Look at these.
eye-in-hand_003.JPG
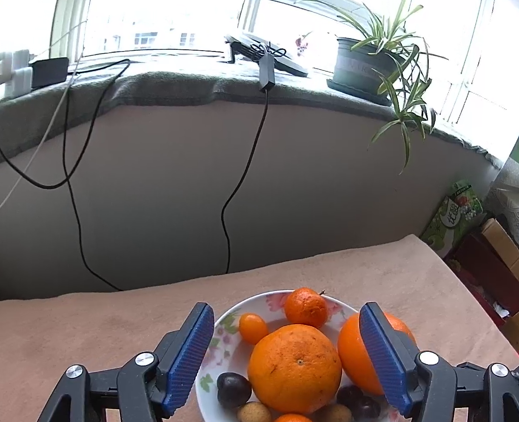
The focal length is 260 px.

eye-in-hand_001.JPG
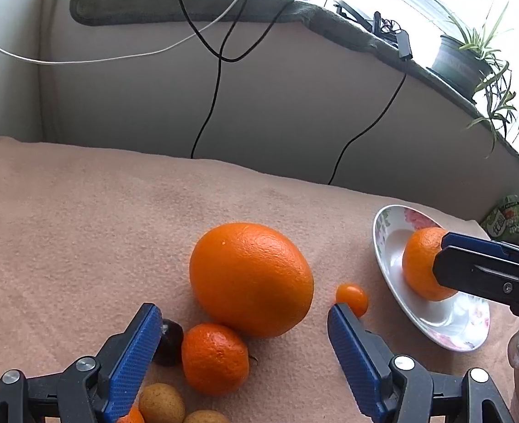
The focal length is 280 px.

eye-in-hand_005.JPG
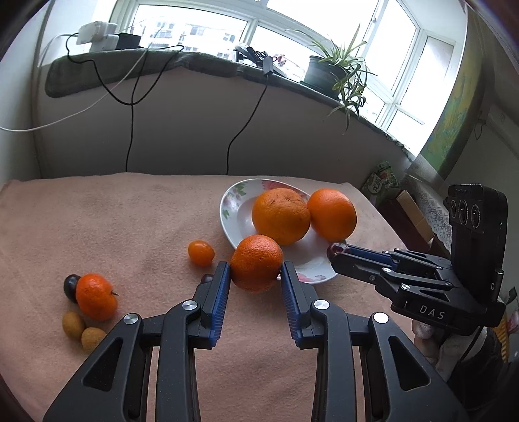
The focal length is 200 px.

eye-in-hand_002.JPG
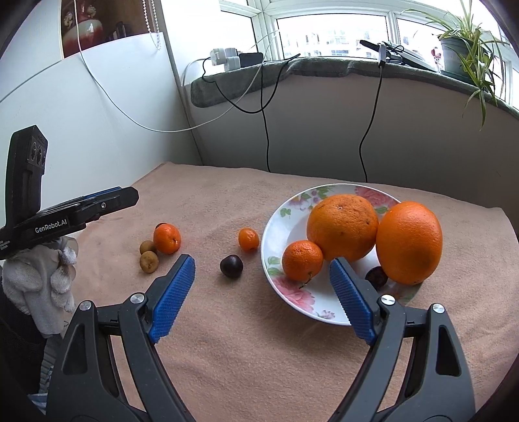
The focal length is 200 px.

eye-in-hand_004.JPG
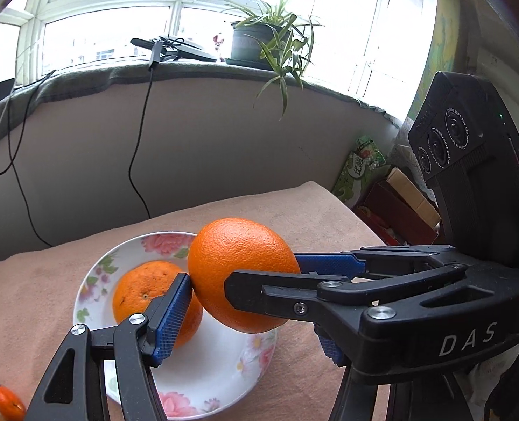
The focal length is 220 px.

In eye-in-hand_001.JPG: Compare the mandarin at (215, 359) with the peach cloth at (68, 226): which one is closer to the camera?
The mandarin.

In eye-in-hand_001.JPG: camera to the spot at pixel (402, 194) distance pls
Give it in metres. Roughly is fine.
About 0.58 m.

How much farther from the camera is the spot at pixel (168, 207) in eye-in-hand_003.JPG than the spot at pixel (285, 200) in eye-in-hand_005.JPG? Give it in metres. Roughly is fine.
0.14 m.

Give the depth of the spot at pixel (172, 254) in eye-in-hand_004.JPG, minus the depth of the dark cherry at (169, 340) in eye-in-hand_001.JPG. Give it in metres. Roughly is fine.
0.07 m.

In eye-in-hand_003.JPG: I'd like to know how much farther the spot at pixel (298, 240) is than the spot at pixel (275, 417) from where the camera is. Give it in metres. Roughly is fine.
About 0.38 m.

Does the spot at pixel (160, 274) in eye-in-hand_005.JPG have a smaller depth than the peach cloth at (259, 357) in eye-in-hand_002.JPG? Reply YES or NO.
NO.

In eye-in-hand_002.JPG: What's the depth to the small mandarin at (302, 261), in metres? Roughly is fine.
About 0.16 m.

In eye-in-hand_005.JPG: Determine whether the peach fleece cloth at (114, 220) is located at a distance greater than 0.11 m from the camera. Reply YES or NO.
YES.

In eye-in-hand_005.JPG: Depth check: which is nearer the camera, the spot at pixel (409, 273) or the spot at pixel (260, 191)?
The spot at pixel (409, 273).

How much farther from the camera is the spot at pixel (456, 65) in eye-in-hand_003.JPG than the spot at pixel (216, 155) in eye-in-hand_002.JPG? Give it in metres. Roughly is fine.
0.70 m.

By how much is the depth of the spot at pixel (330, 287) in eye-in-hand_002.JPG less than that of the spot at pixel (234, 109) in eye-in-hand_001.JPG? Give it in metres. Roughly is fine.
0.21 m.

